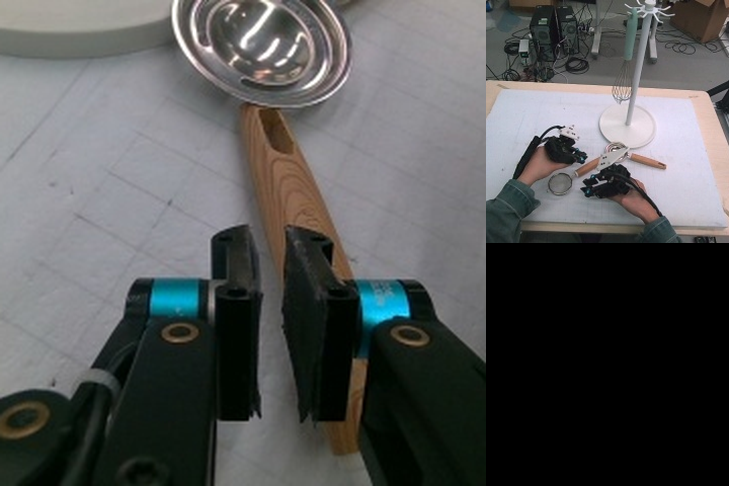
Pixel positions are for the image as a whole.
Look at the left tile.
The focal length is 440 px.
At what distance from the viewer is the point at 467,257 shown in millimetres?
162

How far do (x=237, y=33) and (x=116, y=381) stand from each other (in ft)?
0.49

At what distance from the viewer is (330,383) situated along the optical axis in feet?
0.24

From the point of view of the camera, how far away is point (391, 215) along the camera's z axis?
16.4 centimetres

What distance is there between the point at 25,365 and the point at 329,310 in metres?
0.10

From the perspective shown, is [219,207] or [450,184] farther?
[450,184]

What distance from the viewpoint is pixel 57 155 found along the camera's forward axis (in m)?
0.15

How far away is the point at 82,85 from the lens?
0.537 feet

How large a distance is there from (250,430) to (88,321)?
0.191 feet

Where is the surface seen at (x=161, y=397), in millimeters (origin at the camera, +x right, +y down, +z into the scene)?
(-10, 19, 54)

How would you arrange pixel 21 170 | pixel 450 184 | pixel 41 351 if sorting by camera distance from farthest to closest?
pixel 450 184 → pixel 21 170 → pixel 41 351

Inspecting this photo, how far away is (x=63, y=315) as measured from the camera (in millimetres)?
131

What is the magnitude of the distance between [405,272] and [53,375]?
11.9 centimetres

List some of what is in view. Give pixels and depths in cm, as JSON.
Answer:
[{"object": "steel spoon", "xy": [262, 45], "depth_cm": 17.5}]

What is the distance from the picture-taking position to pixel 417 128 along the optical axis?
0.18 meters

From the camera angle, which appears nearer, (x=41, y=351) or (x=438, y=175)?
(x=41, y=351)

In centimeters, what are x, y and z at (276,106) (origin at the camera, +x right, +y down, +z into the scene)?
(1.2, -5.0, 16.3)

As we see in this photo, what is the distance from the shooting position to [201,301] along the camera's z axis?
0.07m
